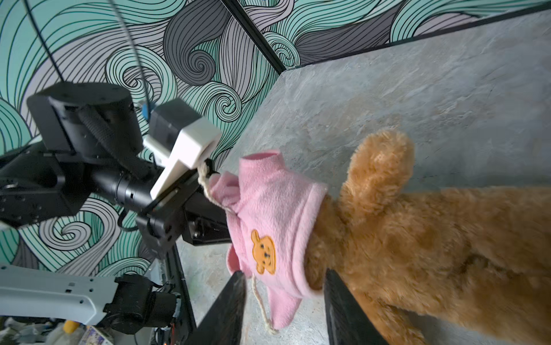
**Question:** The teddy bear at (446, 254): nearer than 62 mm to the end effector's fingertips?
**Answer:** Nope

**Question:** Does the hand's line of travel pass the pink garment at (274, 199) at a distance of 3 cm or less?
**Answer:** Yep

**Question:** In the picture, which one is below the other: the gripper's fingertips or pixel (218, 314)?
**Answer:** Pixel (218, 314)

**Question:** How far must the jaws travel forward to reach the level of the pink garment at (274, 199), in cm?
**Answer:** 8.9 cm

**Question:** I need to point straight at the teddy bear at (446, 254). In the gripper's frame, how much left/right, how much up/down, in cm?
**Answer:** 12.9 cm right, 3.6 cm down

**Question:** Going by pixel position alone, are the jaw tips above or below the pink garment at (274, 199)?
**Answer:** Below

